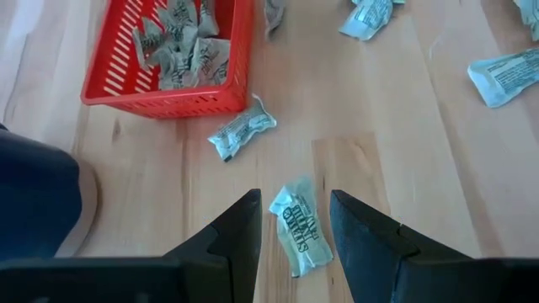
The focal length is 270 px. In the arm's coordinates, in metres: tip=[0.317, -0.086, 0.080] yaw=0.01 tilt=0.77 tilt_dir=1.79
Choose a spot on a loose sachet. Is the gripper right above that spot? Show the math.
Loose sachet: at (296, 227)
Where the gripper would land: (310, 226)
Error right in the picture: about -0.008 m
Error up in the picture: about 0.000 m
Picture right, in the arm's axes = (cos(yaw), sin(yaw)) = (cos(0.01), sin(0.01)) = (1.000, 0.010)
Picture up, in the arm's axes = (-sin(yaw), cos(yaw)) = (-0.010, 1.000)
Move = error right * picture right + error up * picture up = -0.008 * (1.000, 0.010) + 0.000 * (-0.010, 1.000) = (-0.008, 0.000) m
Target = tip + move = (0.317, -0.086) + (-0.008, 0.000) = (0.309, -0.086) m
Length of the move = sqrt((-0.008)^2 + 0.000^2) = 0.008 m
Lined up (within 0.02 m)? 0.008 < 0.02, so yes
